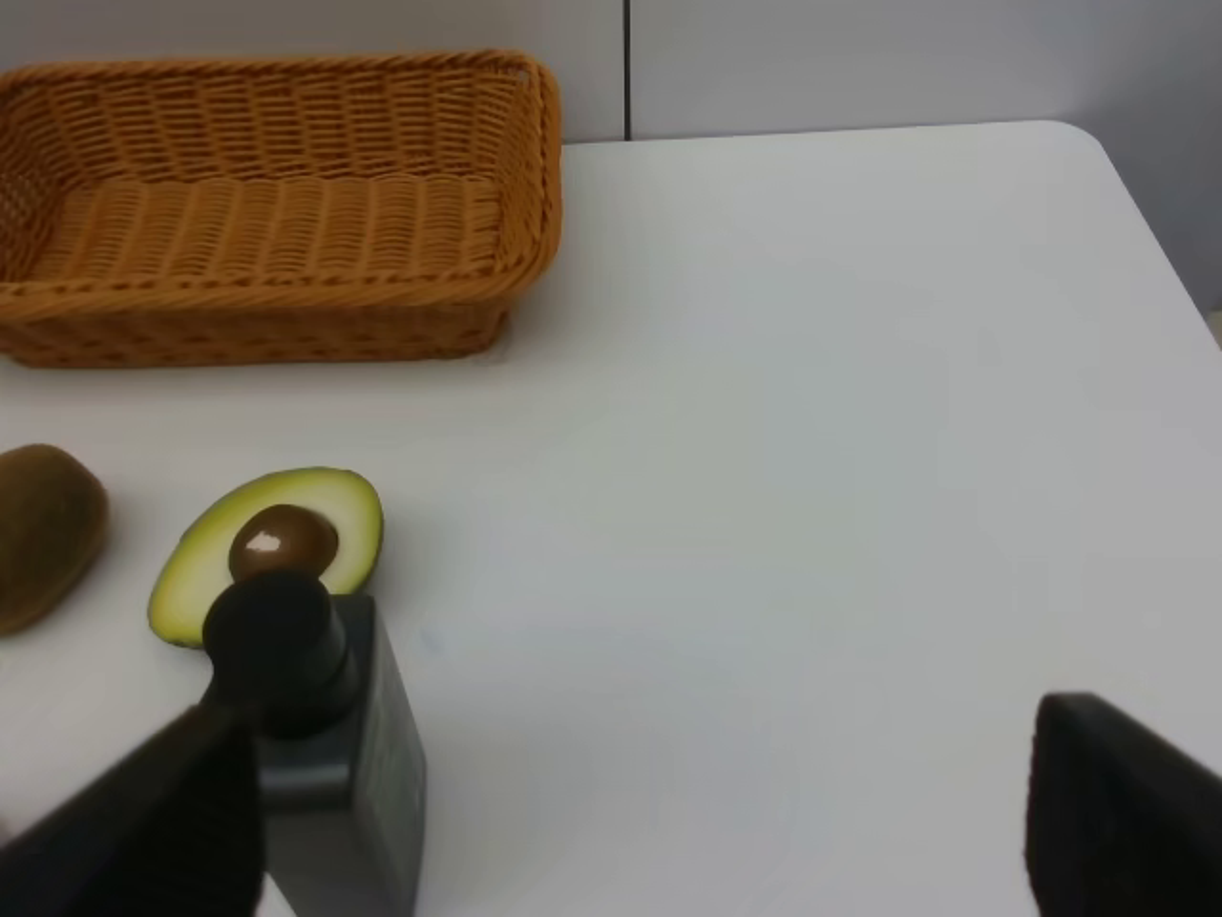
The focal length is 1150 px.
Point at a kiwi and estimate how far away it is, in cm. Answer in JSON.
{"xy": [39, 535], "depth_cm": 45.4}
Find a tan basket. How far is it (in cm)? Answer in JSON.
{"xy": [268, 213], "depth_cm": 62.8}
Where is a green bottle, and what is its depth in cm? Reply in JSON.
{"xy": [329, 755], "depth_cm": 30.2}
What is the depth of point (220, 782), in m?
0.11
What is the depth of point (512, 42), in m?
0.63
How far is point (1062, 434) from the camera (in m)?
0.51
